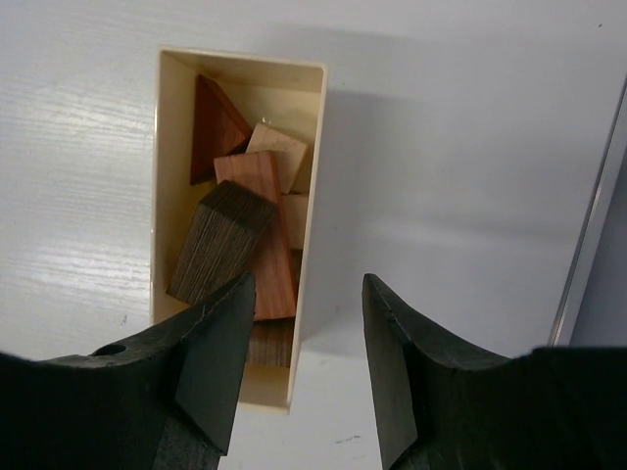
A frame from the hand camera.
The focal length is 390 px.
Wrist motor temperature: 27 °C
Can you tell how far pixel (x=196, y=288) is from the camera? about 191 mm
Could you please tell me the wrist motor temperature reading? It is 27 °C.
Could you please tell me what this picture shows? The picture shows a cream-coloured open box holding several wooden blocks on a pale surface, with dark gripper fingers in the foreground.
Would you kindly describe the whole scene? A narrow, cream-coloured container sits on a whitish surface and holds wooden pieces in dark brown, reddish-brown and light tan. Two black gripper fingers reach in from the bottom of the view. A greyish edge runs along the right side, and the lighting is rather dim.
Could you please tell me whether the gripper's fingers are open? Yes, they are open.
